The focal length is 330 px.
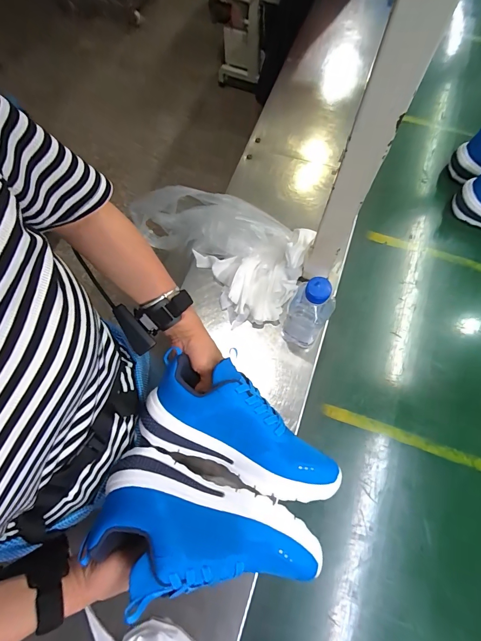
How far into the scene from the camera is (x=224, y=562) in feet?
1.078

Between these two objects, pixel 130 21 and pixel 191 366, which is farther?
pixel 130 21

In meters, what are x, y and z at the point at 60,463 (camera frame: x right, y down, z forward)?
(-0.173, 0.137, 0.316)

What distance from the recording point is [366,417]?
53.6cm

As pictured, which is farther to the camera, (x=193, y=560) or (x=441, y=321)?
(x=441, y=321)

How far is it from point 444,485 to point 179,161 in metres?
1.739

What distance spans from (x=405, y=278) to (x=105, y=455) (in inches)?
22.55

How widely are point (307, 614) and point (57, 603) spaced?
0.318 m

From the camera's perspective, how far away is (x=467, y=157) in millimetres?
656

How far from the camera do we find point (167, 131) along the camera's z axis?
1.742 metres

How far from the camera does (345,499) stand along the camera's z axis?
19.41 inches

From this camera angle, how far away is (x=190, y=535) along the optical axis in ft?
1.107

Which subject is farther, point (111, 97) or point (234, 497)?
point (111, 97)

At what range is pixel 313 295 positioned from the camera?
1.364 feet

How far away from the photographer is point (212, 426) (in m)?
0.387

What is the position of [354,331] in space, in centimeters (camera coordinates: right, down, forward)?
(20.1, 2.0, 58.3)

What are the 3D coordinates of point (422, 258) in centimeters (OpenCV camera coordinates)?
(34.9, -11.8, 63.1)

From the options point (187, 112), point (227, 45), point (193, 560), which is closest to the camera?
point (193, 560)

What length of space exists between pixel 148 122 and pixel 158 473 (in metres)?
1.882

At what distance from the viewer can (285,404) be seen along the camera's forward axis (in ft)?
1.714

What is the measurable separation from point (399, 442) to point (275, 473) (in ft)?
0.846

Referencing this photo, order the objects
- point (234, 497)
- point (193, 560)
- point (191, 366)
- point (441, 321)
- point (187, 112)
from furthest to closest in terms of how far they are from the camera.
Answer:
point (187, 112) > point (441, 321) > point (191, 366) > point (234, 497) > point (193, 560)

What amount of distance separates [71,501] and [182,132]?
5.898 ft
